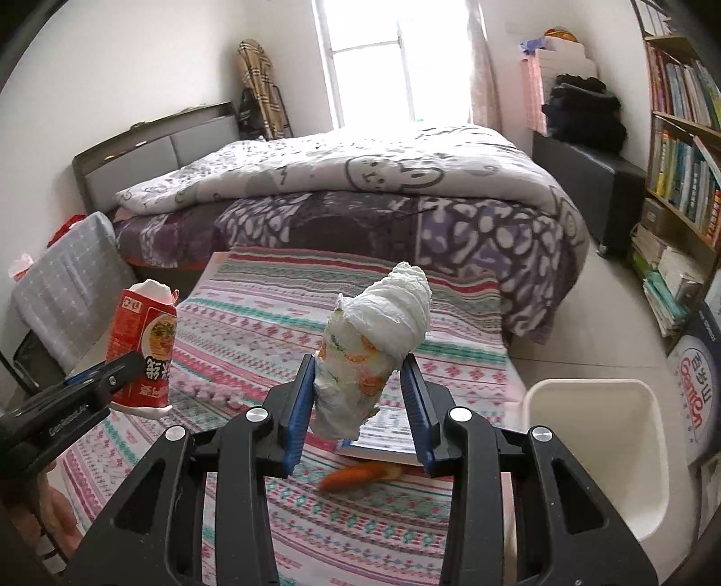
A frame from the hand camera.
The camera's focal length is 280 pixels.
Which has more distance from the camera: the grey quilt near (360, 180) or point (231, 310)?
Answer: The grey quilt near (360, 180)
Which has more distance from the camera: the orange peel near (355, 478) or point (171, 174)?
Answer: Point (171, 174)
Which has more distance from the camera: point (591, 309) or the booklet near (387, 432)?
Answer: Point (591, 309)
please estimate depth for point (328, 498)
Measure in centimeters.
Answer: Around 21.2 cm
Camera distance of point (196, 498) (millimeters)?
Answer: Around 50 mm
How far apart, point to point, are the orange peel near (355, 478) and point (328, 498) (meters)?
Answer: Around 0.039 m
